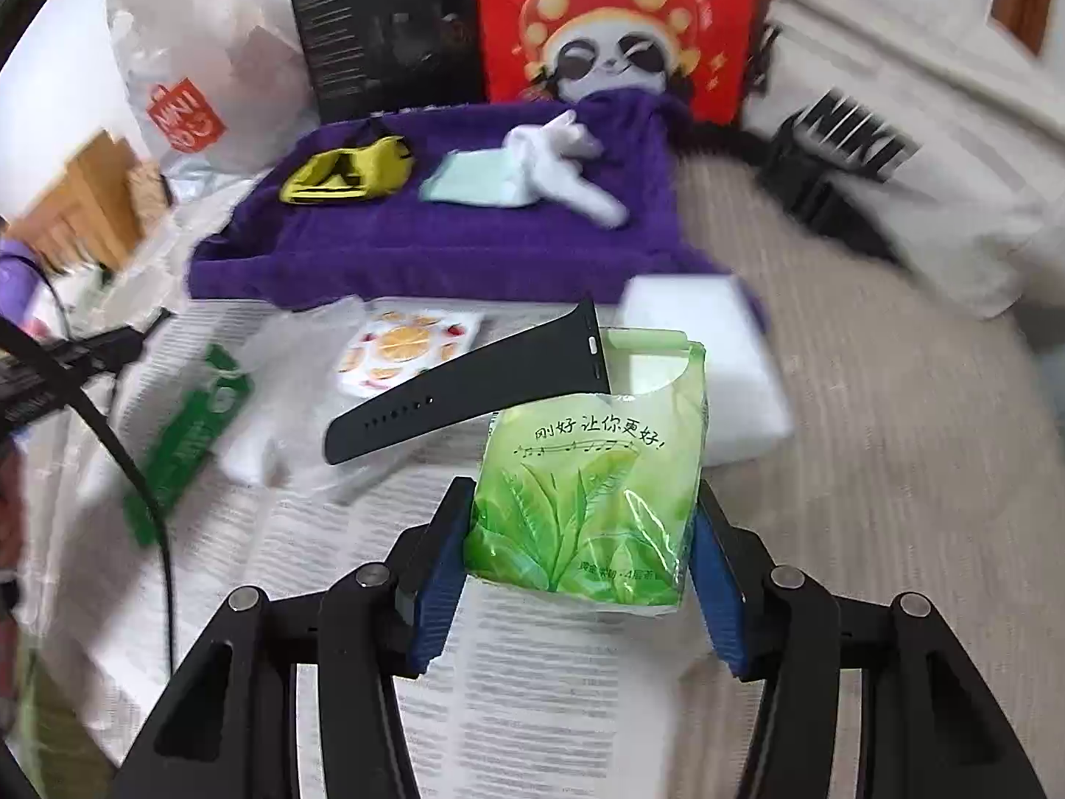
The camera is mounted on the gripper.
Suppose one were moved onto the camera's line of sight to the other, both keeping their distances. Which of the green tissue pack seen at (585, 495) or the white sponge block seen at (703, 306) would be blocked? The white sponge block.
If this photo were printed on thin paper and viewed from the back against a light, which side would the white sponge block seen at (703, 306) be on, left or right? Left.
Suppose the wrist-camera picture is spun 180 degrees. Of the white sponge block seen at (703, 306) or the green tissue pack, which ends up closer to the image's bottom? The white sponge block.
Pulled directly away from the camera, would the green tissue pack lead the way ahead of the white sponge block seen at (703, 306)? No.
